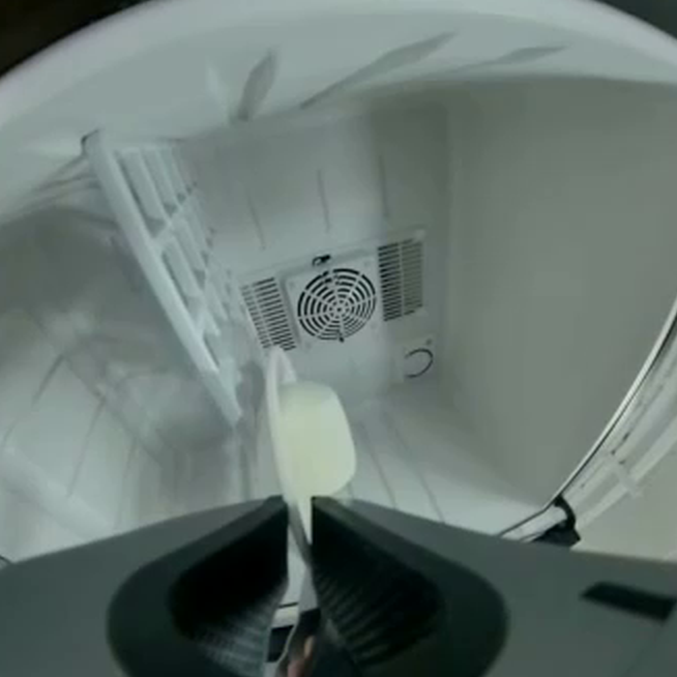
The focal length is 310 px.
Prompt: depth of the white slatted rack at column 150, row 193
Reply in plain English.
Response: In camera coordinates, the white slatted rack at column 150, row 193 has a depth of 3.8 inches.

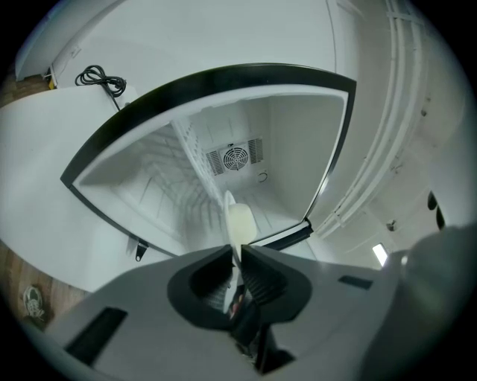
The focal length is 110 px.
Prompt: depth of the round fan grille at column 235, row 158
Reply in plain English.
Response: In camera coordinates, the round fan grille at column 235, row 158 has a depth of 13.5 inches.

